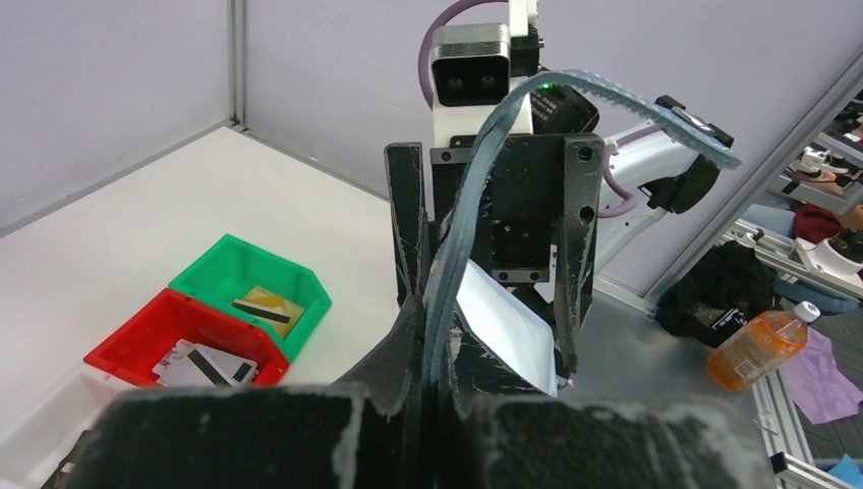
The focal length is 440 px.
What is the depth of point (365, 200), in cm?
92.0
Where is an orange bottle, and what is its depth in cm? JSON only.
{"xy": [768, 340], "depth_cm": 74.0}
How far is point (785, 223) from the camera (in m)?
1.458
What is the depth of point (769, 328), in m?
0.745
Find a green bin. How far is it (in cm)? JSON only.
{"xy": [235, 267], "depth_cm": 66.2}
